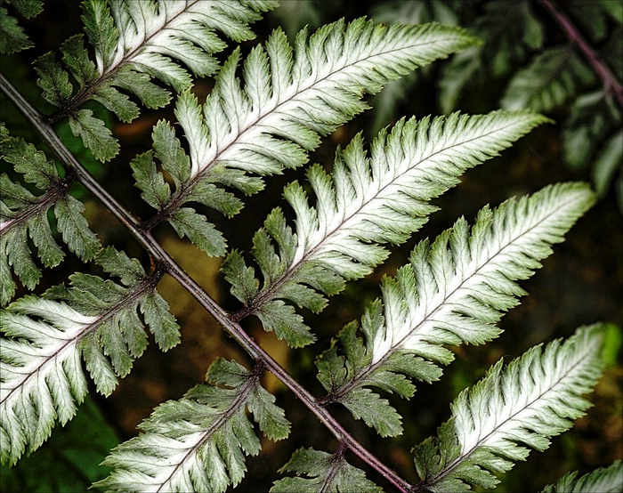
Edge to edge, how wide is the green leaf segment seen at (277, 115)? 2.9cm, roughly.
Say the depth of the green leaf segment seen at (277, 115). It's roughly 17.9cm from the lens.
